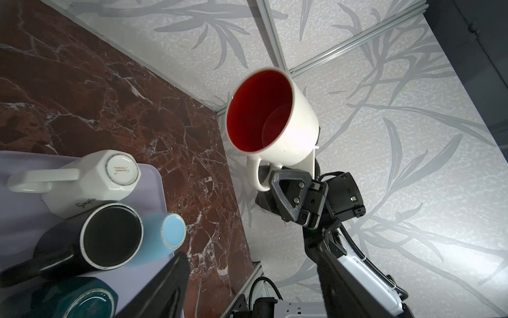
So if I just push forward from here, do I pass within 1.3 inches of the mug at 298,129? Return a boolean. false
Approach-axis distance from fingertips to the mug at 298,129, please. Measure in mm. Approx. 104 millimetres.
